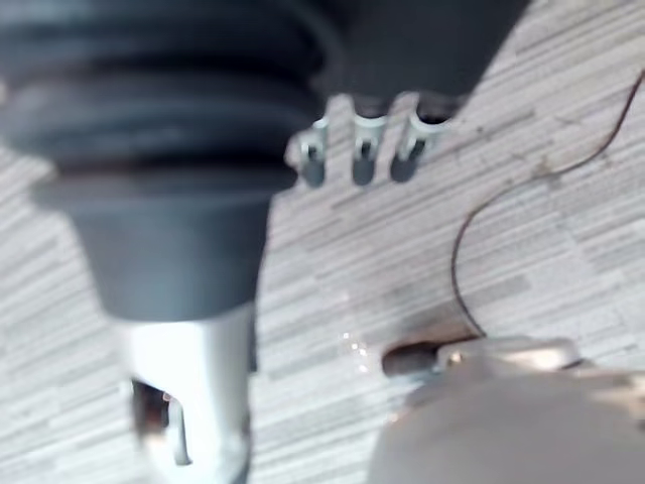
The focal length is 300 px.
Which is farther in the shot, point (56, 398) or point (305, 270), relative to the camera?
point (56, 398)

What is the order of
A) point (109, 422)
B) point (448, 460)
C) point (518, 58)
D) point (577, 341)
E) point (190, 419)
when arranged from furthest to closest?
point (109, 422), point (518, 58), point (577, 341), point (448, 460), point (190, 419)

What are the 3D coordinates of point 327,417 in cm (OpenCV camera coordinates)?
(2.4, 31.3, 57.9)

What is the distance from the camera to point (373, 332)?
1.872ft

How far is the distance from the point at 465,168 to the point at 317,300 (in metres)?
0.370

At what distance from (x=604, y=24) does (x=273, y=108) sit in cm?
81.5

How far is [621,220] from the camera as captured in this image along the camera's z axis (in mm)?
458

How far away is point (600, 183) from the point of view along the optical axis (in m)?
0.477

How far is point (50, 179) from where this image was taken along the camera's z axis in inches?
2.55

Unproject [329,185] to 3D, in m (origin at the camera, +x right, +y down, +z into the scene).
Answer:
(0.031, -0.145, 0.644)

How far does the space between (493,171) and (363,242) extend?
257mm

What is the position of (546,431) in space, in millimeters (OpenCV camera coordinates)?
(130, 99, 169)

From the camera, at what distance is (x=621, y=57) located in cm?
50.7

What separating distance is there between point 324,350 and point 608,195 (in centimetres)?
53.8

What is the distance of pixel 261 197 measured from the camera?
0.060 metres

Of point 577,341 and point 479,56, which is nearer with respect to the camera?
point 479,56

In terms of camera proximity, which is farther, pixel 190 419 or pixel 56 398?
pixel 56 398

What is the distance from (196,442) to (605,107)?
72.7cm

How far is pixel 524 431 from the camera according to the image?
0.174 m

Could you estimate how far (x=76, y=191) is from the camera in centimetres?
6.1

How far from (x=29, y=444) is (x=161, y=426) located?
1088mm

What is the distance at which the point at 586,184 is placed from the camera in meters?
0.483

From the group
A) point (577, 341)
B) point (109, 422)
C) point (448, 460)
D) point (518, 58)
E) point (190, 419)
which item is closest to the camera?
point (190, 419)
